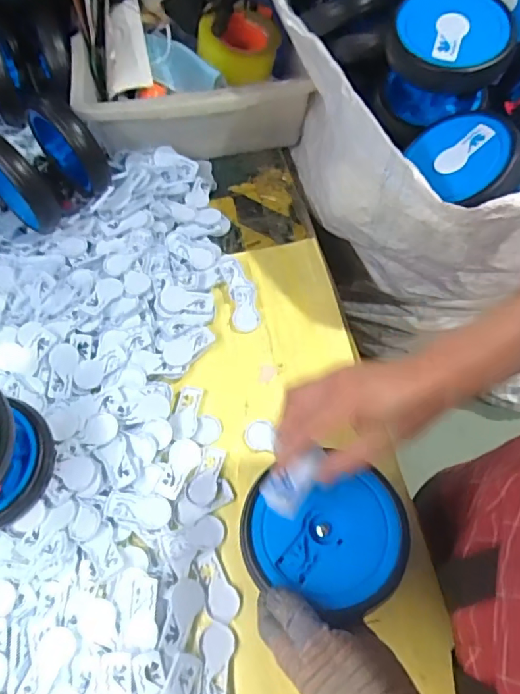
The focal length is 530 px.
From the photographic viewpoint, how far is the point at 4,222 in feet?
2.37

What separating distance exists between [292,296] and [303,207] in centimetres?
16.4

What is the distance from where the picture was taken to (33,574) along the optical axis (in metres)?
0.51

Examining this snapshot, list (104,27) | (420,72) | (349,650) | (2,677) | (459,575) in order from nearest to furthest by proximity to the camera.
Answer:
(349,650) < (459,575) < (2,677) < (420,72) < (104,27)

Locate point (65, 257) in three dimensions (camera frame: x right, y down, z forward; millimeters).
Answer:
(-259, -119, 703)

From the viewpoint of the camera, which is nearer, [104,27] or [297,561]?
[297,561]

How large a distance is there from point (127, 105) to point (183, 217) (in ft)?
0.51

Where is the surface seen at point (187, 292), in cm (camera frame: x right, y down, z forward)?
(-9.1, -6.8, 65.9)

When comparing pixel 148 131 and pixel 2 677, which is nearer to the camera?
pixel 2 677

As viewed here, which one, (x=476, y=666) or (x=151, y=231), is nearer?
(x=476, y=666)

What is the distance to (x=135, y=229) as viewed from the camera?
2.334 feet

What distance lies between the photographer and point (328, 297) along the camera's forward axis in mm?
677

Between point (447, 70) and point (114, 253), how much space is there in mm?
439

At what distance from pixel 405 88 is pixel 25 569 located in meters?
0.68

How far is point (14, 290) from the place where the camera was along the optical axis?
26.07 inches

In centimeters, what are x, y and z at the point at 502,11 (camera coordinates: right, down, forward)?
(26.3, -36.4, 57.3)

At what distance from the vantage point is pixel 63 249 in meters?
0.71

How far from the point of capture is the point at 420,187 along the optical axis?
51.2cm

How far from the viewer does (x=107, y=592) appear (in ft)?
1.62

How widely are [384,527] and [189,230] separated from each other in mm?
476

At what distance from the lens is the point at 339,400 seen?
1.235ft

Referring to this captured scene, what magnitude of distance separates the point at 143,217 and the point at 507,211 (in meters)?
0.46

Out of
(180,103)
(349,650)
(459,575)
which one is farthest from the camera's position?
(180,103)
